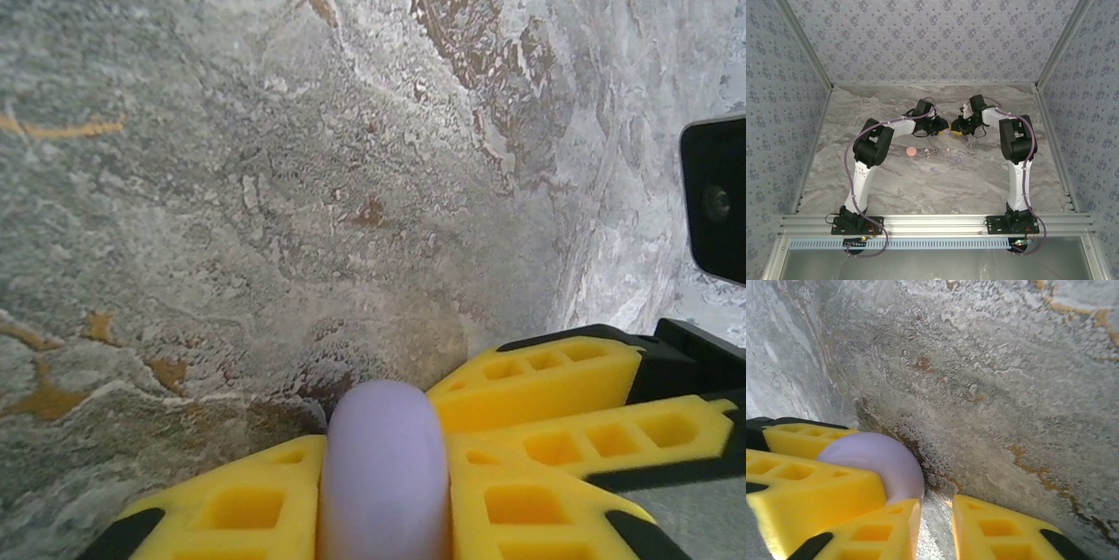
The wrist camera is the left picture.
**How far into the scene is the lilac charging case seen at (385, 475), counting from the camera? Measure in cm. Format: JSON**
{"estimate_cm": 6.7}

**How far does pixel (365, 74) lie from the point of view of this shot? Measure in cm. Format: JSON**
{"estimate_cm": 8.8}

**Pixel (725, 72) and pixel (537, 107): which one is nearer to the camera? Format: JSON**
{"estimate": "pixel (537, 107)"}

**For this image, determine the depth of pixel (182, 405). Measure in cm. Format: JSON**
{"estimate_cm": 7.2}

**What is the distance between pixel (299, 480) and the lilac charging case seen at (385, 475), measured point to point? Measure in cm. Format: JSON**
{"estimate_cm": 1.3}

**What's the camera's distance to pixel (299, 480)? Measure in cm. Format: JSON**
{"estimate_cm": 7.0}

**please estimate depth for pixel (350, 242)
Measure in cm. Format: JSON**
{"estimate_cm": 9.4}

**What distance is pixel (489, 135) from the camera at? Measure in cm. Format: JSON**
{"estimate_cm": 12.7}

